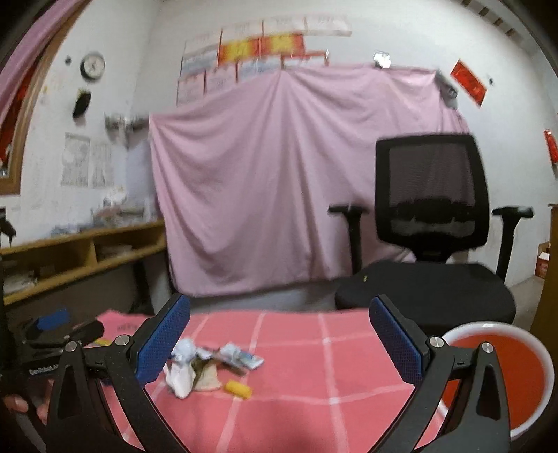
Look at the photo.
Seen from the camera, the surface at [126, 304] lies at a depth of 1.064 meters.
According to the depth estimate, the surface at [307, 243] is 1.013 meters from the camera.
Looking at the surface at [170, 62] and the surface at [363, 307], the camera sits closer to the surface at [363, 307].
